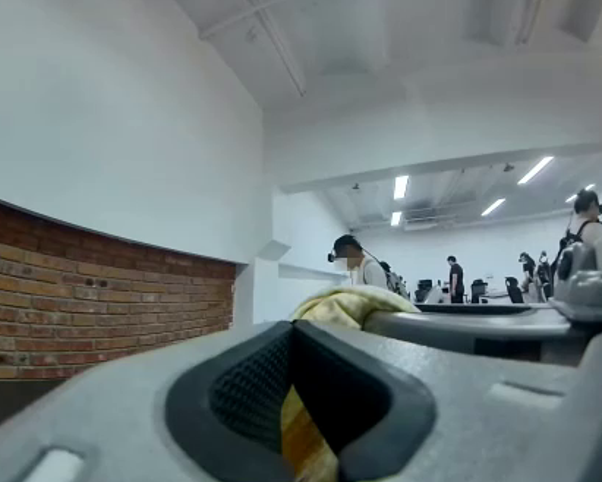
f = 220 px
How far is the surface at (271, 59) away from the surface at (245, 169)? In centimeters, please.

105 centimetres.

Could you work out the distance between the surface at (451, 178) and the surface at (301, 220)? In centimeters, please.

348 centimetres.

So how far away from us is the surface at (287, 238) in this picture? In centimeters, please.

212 centimetres.

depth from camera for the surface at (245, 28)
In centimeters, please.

126 centimetres.

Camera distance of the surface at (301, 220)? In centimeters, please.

304 centimetres.

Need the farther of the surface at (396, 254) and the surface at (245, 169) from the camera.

The surface at (396, 254).

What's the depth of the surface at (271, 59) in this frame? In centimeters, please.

158 centimetres.

